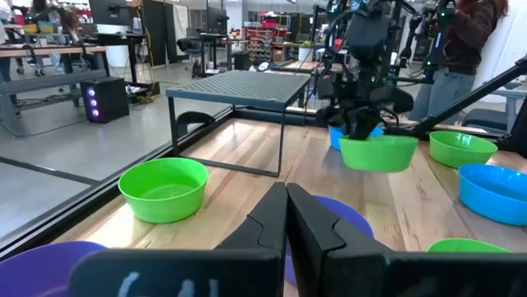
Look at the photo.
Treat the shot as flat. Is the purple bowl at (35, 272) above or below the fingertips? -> Below.
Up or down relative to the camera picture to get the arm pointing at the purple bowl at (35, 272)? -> Down.
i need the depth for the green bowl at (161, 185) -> Approx. 0.419 metres.
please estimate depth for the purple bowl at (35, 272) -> Approx. 0.240 metres.
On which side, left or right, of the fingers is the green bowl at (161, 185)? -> Left.
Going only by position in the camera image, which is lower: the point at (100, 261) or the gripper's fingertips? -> The point at (100, 261).
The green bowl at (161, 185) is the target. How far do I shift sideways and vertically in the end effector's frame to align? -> 0.174 metres left, 0.138 metres down.
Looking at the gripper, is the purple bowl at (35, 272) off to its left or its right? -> Left.
